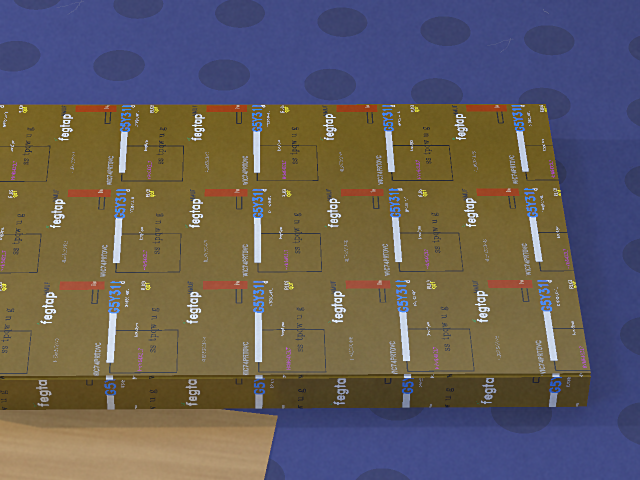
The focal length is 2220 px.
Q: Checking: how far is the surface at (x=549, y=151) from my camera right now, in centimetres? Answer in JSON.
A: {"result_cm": 92.8}
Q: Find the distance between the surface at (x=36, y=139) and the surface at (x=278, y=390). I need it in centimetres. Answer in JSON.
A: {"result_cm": 17.2}
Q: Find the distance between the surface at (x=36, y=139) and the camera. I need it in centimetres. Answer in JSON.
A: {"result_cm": 92.8}
